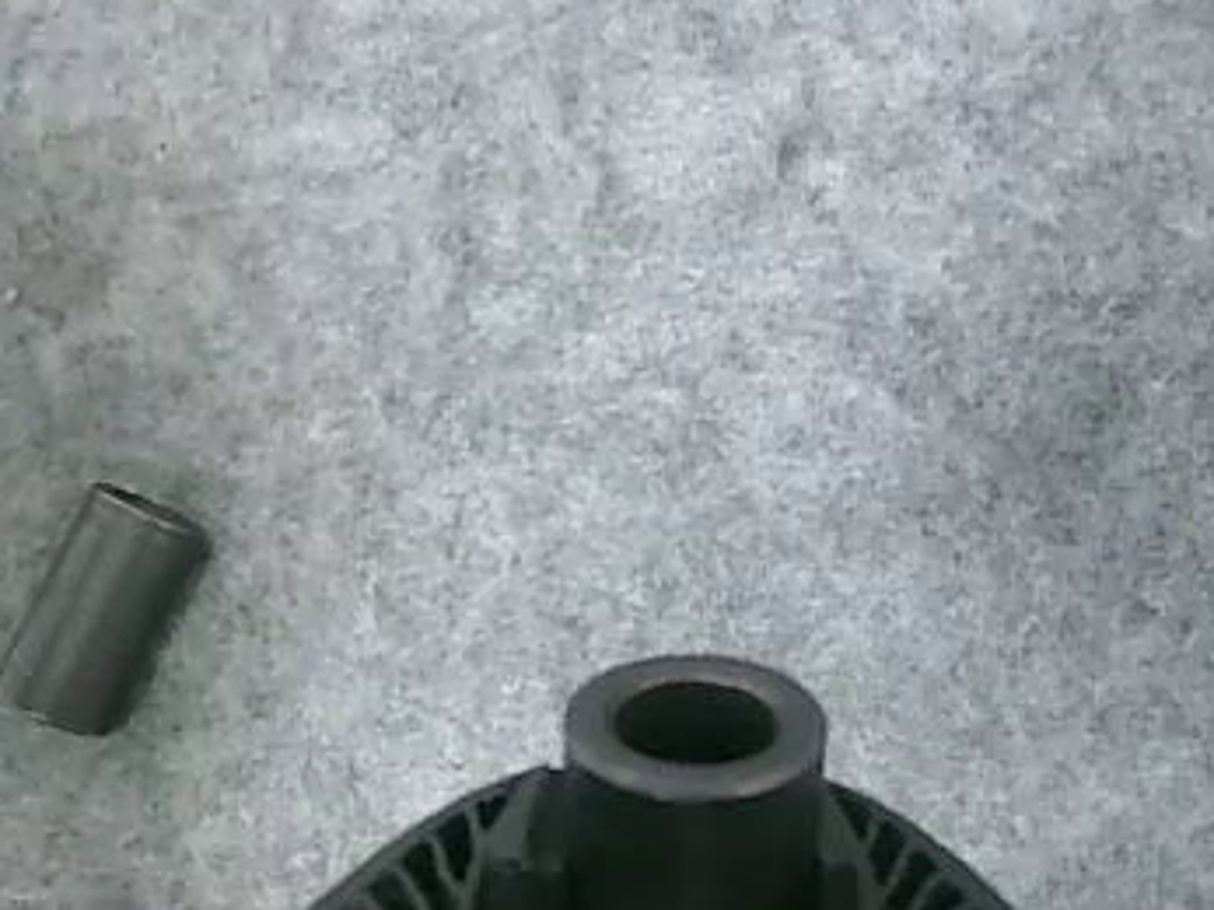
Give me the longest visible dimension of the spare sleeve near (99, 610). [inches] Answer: 1.4 in
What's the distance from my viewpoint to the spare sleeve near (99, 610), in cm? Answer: 23.4 cm
